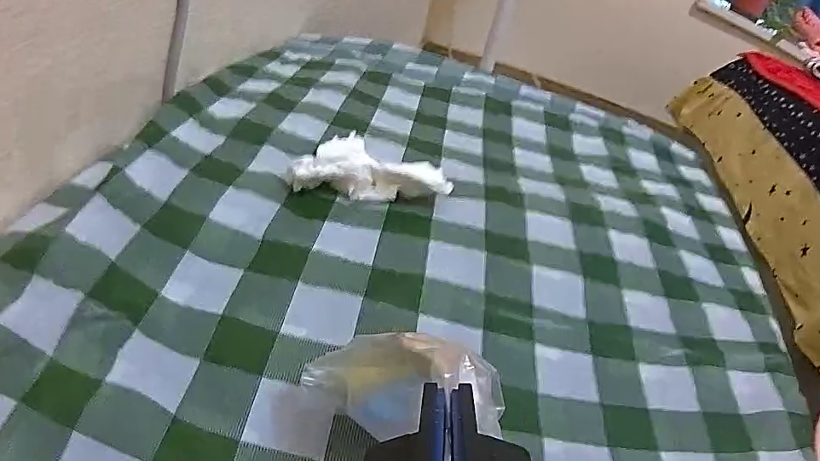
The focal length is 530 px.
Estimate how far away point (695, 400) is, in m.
0.25
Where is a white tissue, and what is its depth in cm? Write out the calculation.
Pixel: (342, 163)
Edge pixels: (299, 158), (451, 182)
Size in the image = sqrt((451 - 299)^2 + (182 - 158)^2) = 154 px
True size ≈ 9.7 cm
Distance = focal length * true size / size in the image = 530 * 9.7 / 154 = 33.4 cm
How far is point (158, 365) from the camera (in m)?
0.19
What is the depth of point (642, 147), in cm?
50.3
